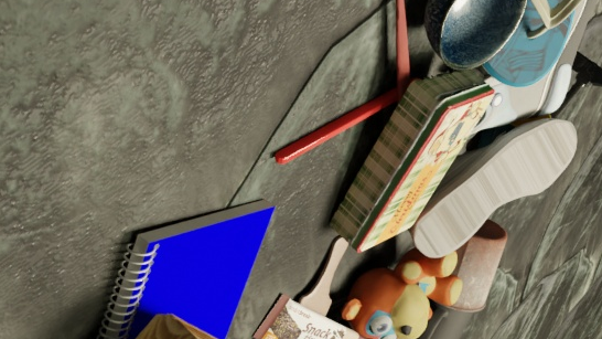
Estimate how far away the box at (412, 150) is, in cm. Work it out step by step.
Edge pixels: (473, 69), (359, 252)
Actual span across the line of sight ≈ 22.4 cm
Span in pixels = sqrt((473 - 359)^2 + (252 - 69)^2) = 216 px
Focal length ≈ 1010 px
Depth = focal length * actual span / span in pixels = 1010 * 22.4 / 216 = 104.7 cm
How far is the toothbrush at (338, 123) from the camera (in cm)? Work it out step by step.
Edge pixels: (275, 160), (402, 91)
Actual span across the line of sight ≈ 14.0 cm
Span in pixels = sqrt((402 - 275)^2 + (160 - 91)^2) = 145 px
Depth = focal length * actual span / span in pixels = 1010 * 14.0 / 145 = 97.5 cm
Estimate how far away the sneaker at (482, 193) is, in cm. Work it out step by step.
Edge pixels: (412, 236), (574, 126)
Actual span across the line of sight ≈ 23.2 cm
Span in pixels = sqrt((574 - 412)^2 + (236 - 126)^2) = 196 px
Depth = focal length * actual span / span in pixels = 1010 * 23.2 / 196 = 119.6 cm
